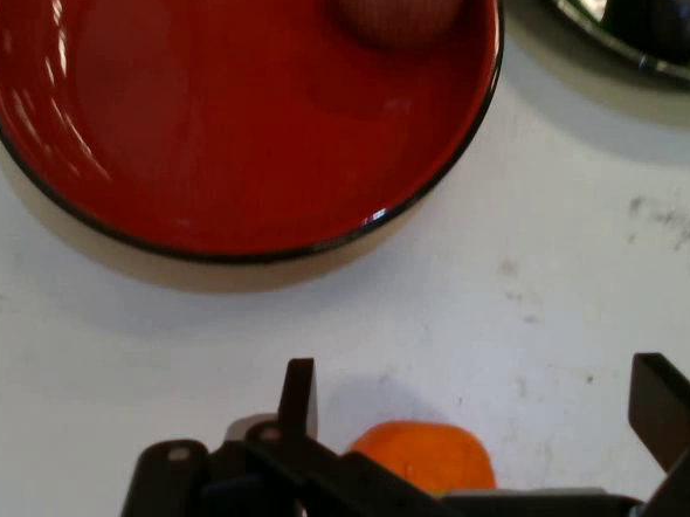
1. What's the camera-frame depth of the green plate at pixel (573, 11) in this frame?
347 millimetres
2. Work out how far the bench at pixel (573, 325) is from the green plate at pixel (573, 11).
153 millimetres
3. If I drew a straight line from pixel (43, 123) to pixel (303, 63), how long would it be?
128 millimetres
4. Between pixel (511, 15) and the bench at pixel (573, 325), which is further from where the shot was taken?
pixel (511, 15)
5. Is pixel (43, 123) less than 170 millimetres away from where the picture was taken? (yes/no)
no
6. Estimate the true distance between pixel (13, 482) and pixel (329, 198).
185 millimetres
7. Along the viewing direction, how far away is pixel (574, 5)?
377 millimetres
